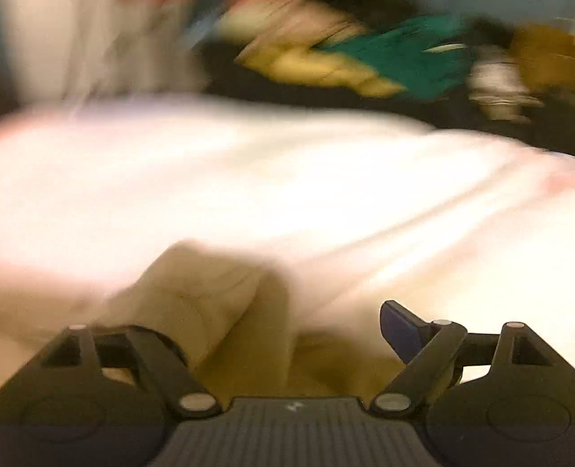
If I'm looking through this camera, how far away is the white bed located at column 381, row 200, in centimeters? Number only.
20.9
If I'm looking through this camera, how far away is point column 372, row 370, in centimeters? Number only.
12.3
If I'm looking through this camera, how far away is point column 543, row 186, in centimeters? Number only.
24.8
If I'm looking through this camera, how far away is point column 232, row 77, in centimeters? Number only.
65.6
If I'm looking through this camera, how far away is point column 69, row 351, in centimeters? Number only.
7.0
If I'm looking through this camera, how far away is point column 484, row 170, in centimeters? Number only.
24.7
